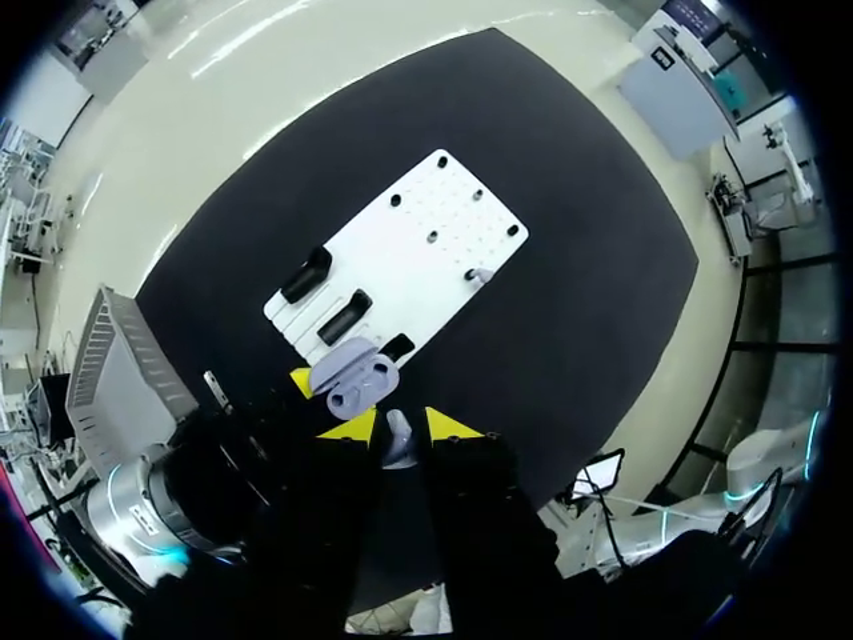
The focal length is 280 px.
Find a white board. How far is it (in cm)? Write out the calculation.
Position in the image: (409, 270)
Edges: (349, 223), (444, 324)
Size in the image = √((444 − 349)² + (324 − 223)²) = 139 px
Physical size ≈ 15.7 cm
Depth = focal length × physical size / size in the image = 280 × 15.7 / 139 = 31.6 cm
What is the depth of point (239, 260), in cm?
30.0
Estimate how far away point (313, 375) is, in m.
0.153
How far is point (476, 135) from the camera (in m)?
0.329
